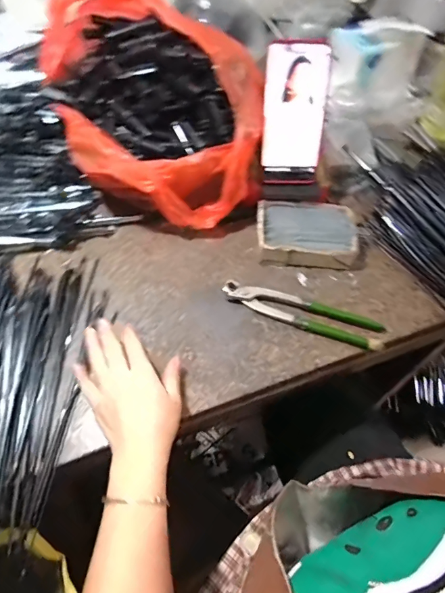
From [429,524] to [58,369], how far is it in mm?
386

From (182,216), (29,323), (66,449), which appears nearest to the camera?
(66,449)

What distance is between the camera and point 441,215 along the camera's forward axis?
53.9 cm

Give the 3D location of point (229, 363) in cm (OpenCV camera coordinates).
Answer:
(0.8, 7.8, 47.4)

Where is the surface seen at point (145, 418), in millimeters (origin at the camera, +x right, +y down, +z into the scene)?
(-71, 113, 375)

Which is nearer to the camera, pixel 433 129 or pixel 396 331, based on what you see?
pixel 396 331

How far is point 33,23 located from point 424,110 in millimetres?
686

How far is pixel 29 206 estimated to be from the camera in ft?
1.722

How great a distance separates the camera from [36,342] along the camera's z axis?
475mm

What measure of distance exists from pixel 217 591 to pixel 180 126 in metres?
0.547

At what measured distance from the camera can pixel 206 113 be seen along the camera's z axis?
519 millimetres

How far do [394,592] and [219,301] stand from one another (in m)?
0.349

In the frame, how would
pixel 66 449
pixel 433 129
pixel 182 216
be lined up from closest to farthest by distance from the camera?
pixel 66 449, pixel 182 216, pixel 433 129

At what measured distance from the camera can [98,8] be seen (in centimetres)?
52.1

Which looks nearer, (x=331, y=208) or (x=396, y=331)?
(x=396, y=331)

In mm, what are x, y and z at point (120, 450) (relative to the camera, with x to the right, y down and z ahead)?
(-92, 137, 360)

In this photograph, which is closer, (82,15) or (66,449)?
(66,449)

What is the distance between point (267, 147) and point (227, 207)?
9.2cm

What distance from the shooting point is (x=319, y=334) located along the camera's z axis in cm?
49.5

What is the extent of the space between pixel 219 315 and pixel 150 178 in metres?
0.188

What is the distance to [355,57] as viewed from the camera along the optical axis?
697mm

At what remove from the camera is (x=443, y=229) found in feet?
1.742

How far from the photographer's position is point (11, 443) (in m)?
0.415
